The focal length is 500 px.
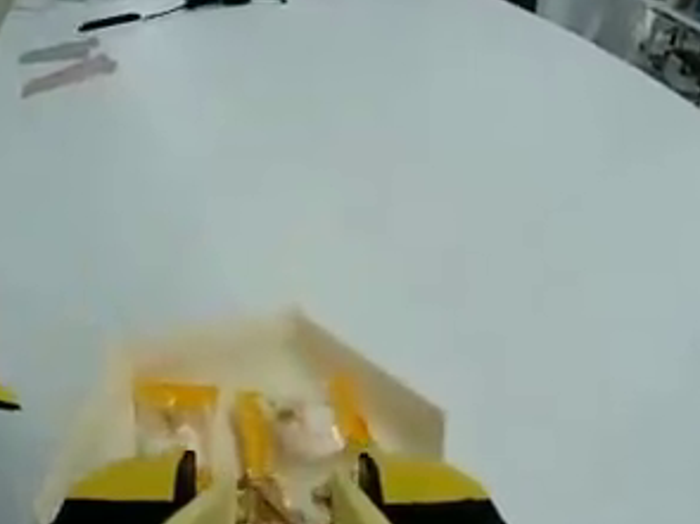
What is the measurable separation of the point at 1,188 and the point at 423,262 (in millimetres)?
422

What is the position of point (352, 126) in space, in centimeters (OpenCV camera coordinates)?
(0.4, -15.2, 55.0)

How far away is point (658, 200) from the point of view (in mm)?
514

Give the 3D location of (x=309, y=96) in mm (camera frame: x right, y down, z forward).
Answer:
(-47, -207, 598)

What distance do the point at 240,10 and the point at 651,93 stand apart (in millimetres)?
806

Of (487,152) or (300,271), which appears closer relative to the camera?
(300,271)

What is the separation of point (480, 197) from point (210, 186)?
0.847 feet

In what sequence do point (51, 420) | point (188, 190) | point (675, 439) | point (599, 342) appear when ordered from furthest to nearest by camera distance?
point (188, 190) > point (599, 342) > point (675, 439) > point (51, 420)

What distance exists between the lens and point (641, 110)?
2.314 ft

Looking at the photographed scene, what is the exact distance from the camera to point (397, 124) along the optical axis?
564 millimetres

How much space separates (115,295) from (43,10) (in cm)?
98.3

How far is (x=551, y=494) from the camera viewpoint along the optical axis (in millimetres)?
266

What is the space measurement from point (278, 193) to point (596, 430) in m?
0.332

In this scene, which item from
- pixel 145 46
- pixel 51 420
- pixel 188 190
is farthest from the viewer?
pixel 145 46

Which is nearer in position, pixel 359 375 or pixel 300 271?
pixel 359 375

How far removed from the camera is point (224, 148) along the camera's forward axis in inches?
19.52

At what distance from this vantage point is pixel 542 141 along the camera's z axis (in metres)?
0.573

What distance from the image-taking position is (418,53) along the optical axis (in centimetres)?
74.8

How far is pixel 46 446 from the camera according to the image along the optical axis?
250 millimetres

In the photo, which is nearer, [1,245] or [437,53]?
[1,245]

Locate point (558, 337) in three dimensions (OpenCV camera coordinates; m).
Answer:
(0.160, 0.059, 0.357)

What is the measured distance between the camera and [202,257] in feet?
1.249

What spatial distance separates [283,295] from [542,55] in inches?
28.91
